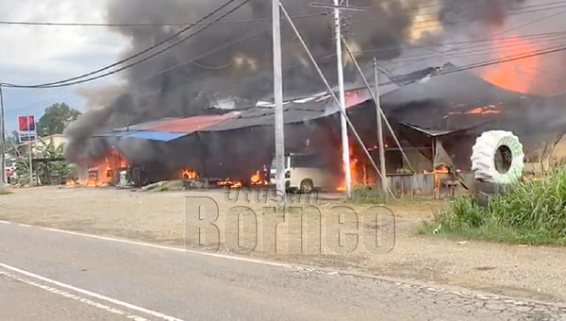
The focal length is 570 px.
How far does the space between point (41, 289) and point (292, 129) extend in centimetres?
1879

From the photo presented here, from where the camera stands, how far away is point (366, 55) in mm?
31453

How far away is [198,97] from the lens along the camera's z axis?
39406 millimetres

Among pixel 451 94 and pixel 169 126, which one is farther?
pixel 169 126

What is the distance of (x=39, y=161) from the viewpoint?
4606 centimetres

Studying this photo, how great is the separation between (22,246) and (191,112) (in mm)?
28683

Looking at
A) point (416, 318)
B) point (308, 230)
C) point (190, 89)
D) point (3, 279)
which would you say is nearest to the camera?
point (416, 318)

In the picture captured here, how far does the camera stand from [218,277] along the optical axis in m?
7.23

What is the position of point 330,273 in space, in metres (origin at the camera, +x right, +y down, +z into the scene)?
(0.62, 1.48, 7.43)

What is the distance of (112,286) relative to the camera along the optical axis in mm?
6809

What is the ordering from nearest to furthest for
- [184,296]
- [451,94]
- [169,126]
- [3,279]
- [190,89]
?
[184,296] → [3,279] → [451,94] → [169,126] → [190,89]

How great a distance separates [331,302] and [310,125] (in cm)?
1872

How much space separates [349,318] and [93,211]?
15.1 m

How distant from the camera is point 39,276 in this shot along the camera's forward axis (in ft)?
25.0

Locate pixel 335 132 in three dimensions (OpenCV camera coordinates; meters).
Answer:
(2.26, -1.20, 24.41)

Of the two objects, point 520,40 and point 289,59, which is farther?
point 289,59

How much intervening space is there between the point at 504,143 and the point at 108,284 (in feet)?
27.2

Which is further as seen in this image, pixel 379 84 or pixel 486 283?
pixel 379 84

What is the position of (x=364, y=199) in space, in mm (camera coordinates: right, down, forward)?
(2573, 1234, 17859)

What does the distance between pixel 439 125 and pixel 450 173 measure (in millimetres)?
3150

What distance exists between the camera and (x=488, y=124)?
832 inches

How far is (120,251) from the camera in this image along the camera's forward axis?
966 centimetres

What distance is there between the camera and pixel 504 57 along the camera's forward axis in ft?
84.8
